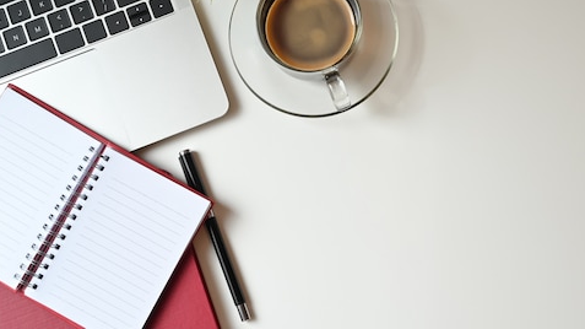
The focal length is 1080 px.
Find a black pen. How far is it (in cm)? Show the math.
Position in the image: (215, 235)
Edge pixels: (183, 150), (247, 319)
Size in pixels = √((247 − 183)² + (319 − 150)²) = 181 px
True size ≈ 14.5 cm
Distance from the camera = focal length × true size / size in pixels = 1080 × 14.5 / 181 = 86.5 cm
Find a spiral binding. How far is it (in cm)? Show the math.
Position in the image: (59, 222)
Edge pixels: (21, 289), (99, 155)
Size in pixels = √((99 − 21)² + (289 − 155)²) = 155 px
True size ≈ 12.4 cm
Distance from the camera = focal length × true size / size in pixels = 1080 × 12.4 / 155 = 86.4 cm
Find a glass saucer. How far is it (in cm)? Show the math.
Position in the image: (351, 69)
Edge pixels: (234, 64), (394, 15)
Size in pixels = √((394 − 234)² + (64 − 15)²) = 167 px
True size ≈ 13.5 cm
Distance from the camera = focal length × true size / size in pixels = 1080 × 13.5 / 167 = 87.3 cm
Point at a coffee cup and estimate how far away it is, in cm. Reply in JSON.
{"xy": [310, 27], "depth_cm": 86.2}
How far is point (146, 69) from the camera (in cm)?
86.1
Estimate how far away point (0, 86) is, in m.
0.863
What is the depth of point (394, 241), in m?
0.879
